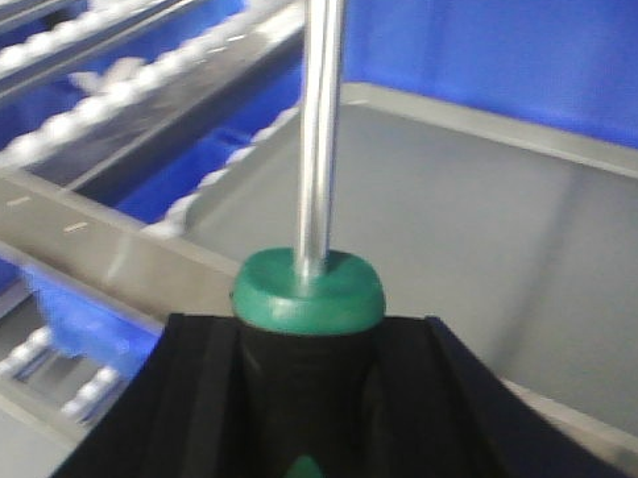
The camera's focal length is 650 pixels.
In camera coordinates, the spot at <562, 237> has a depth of 44 cm.
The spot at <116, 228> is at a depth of 41 cm.
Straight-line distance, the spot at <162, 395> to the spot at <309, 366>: 2 cm.
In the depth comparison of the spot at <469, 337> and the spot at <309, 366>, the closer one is the spot at <309, 366>.
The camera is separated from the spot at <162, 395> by 9 cm.
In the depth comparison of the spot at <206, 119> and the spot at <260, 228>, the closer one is the spot at <260, 228>.
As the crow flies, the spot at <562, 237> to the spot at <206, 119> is 31 cm.
